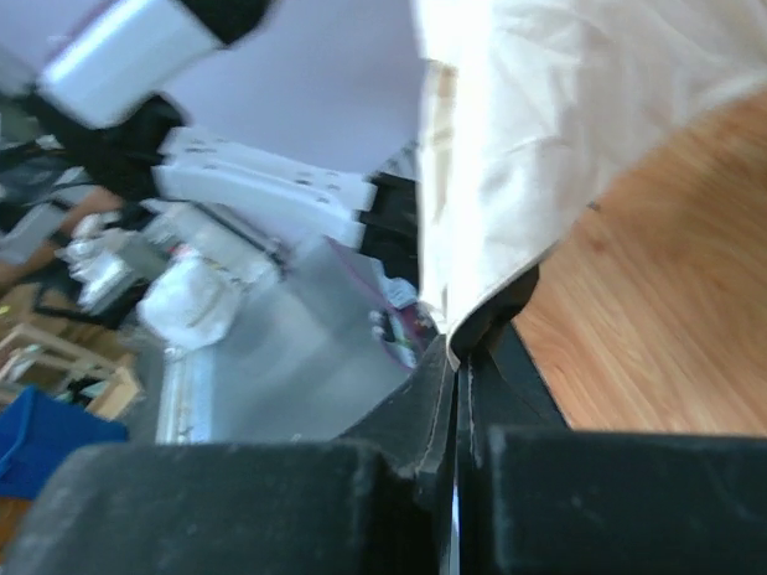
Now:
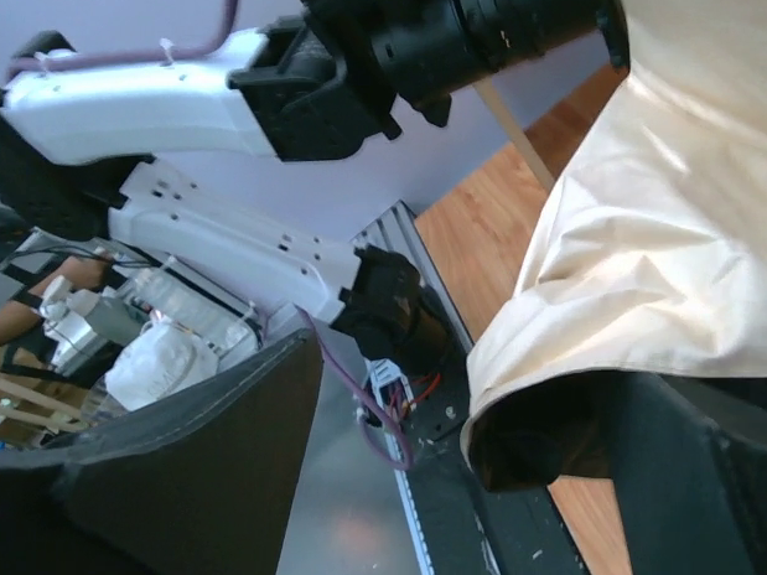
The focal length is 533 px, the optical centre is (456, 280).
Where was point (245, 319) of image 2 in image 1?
[270, 253]
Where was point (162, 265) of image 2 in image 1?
[192, 201]
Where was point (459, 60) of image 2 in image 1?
moved
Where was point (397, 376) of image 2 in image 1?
[411, 298]
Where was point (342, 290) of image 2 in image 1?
[361, 213]
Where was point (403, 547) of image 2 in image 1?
hidden
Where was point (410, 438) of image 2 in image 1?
[424, 347]
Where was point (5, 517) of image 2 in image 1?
on the gripper
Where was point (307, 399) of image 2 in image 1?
on the gripper
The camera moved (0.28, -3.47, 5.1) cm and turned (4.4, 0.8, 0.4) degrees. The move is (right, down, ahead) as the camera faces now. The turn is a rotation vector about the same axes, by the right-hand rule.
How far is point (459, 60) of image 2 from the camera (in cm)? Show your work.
In image 1: it moved, so can't triangulate
Estimated depth: about 25.4 cm
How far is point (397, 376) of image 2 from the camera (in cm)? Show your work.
In image 1: (411, 298)
Lens distortion: small
Without the rotation = (411, 298) rotated by (-4.4, -0.8, -0.4) degrees = (403, 340)
Parallax in y = 340 - 376 = -36 px
Pixels from centre = 340 - 280 = 60 px
Depth = (focal length * move down - pixels from centre * move ahead) / parallax = (533 * (-3.47) - 60 * 5.1) / (-36) = (-1849.51 - 306) / (-36) = -2155.51 / (-36) = 59.9 cm
